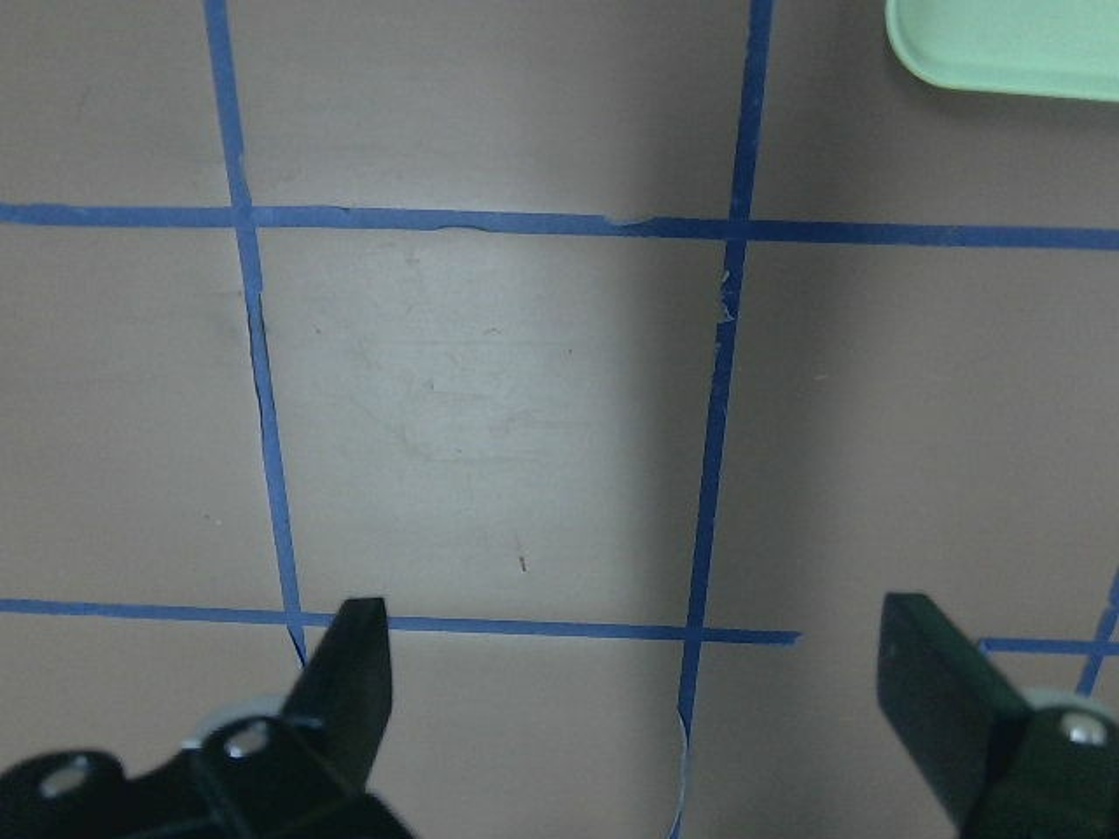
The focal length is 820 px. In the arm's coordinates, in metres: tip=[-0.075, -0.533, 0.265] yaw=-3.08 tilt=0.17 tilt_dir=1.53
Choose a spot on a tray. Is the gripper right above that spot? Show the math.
Tray: at (1006, 46)
Going straight down, the gripper lands at: (615, 299)
Gap right in the picture ≈ 0.172 m
Gap up in the picture ≈ 0.112 m
Picture right, in the arm's axes = (cos(yaw), sin(yaw)) = (cos(-3.08), sin(-3.08)) = (-0.998, -0.062)
Picture up, in the arm's axes = (-sin(yaw), cos(yaw)) = (0.062, -0.998)
Move = gap right · picture right + gap up · picture up = 0.172 · (-0.998, -0.062) + 0.112 · (0.062, -0.998) = (-0.165, -0.122) m
Target = tip + move = (-0.075, -0.533) + (-0.165, -0.122) = (-0.240, -0.655) m
Distance to move = √((-0.165)² + (-0.122)²) = 0.205 m
Lined up (within 0.02 m)? 0.205 ≥ 0.02, so no
